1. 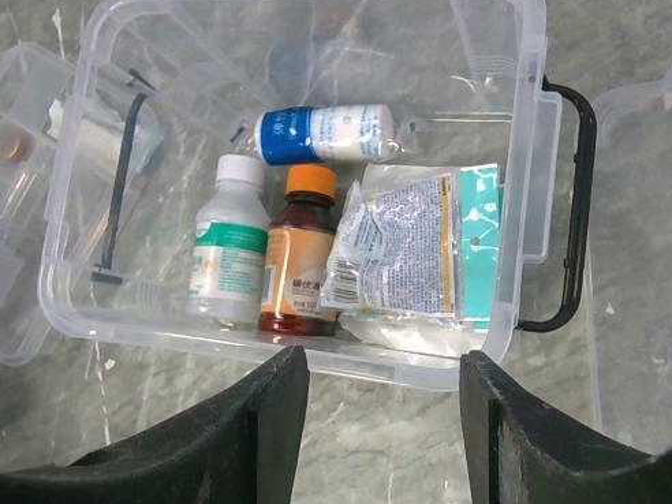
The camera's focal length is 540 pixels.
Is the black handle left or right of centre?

right

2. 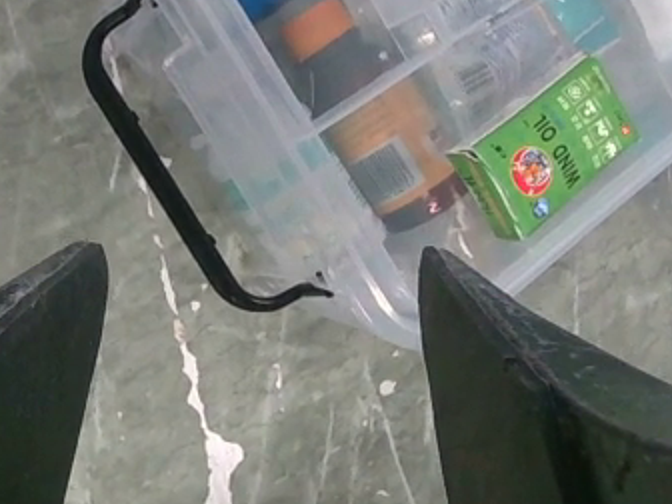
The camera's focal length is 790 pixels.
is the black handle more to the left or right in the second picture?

left

